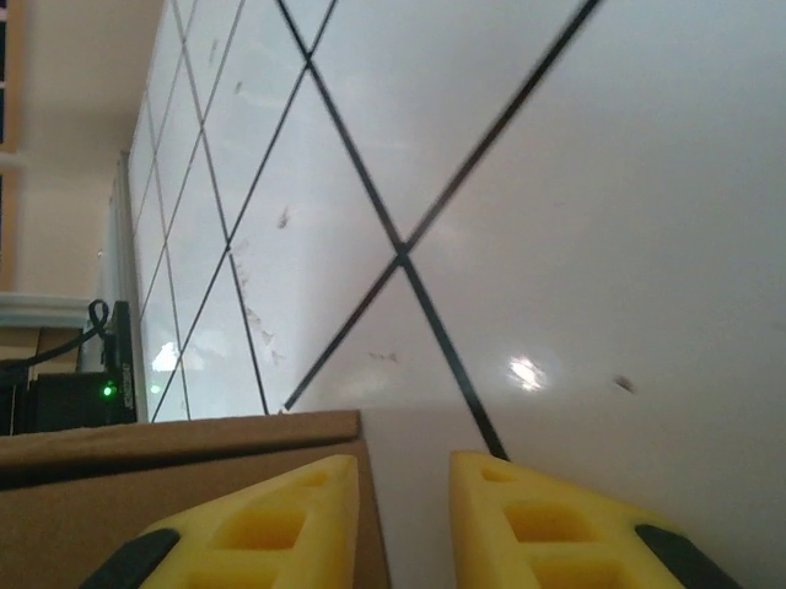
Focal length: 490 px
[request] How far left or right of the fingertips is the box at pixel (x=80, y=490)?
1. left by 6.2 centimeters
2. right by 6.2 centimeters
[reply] 1.
